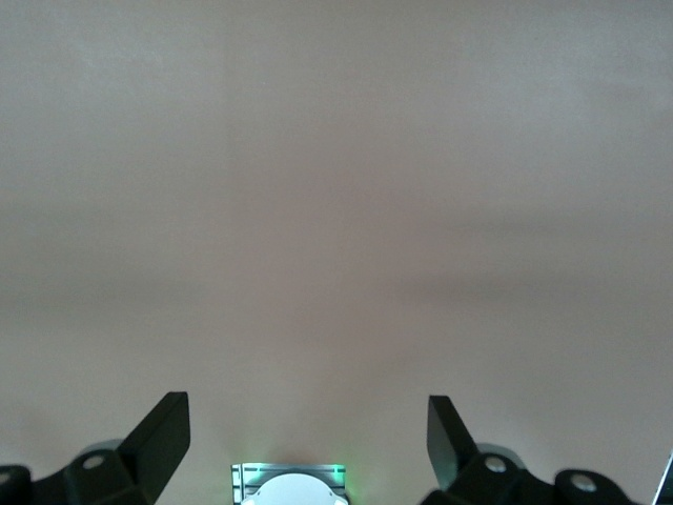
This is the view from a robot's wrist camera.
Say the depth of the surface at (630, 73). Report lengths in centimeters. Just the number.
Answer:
50.9
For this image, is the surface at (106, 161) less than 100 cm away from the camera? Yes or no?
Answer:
Yes
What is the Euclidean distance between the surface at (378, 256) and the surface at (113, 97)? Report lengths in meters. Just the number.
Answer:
0.399
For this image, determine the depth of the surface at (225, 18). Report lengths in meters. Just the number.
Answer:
0.480
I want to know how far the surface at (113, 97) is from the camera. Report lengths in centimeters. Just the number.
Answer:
50.6
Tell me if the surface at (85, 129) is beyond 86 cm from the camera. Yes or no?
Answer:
No
